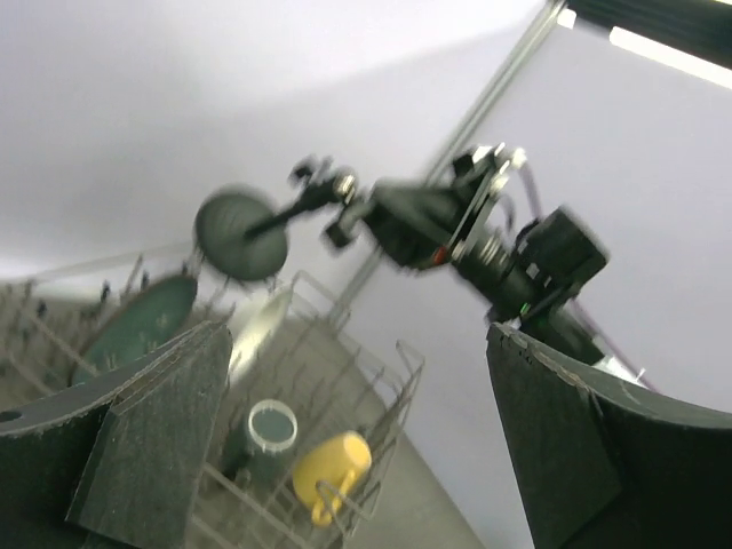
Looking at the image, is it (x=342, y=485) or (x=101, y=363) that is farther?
(x=342, y=485)

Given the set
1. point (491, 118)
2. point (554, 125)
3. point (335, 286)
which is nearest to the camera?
point (554, 125)

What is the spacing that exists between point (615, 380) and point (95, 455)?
0.100 meters

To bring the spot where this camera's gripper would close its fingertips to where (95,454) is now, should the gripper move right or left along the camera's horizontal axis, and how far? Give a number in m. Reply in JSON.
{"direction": "left", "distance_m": 0.043}

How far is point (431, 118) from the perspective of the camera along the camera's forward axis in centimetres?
101.6

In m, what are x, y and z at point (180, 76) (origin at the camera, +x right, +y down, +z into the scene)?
(-0.284, -0.305, 0.676)

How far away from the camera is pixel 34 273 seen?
2.445ft

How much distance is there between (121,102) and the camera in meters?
0.654

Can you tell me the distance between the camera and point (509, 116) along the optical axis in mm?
1036

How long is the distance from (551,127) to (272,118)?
0.594 meters

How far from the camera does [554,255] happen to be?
424mm

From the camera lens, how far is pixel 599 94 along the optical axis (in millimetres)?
913

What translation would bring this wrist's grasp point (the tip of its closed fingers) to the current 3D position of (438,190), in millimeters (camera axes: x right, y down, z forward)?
(67, -95, 251)

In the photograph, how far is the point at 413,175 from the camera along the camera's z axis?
1.105 metres

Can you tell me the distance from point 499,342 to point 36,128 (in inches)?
28.72

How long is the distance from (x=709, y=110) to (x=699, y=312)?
0.361 m

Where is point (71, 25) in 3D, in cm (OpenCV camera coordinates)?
(-37.8, -32.2, 56.9)

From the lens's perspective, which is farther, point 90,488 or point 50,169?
point 50,169

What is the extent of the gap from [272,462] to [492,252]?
40.3cm

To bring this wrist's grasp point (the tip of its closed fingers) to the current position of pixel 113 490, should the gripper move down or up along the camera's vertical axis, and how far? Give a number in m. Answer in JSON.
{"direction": "down", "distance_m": 0.021}

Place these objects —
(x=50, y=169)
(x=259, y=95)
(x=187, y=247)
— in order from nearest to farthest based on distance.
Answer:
(x=50, y=169)
(x=259, y=95)
(x=187, y=247)

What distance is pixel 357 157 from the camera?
0.969 metres

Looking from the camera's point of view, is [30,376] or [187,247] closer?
[30,376]

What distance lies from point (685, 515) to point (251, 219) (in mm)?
468

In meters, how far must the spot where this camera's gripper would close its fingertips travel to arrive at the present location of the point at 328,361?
0.939

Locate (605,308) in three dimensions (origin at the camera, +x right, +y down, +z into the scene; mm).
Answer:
(450, 59, 842)

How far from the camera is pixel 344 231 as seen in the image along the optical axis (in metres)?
0.363
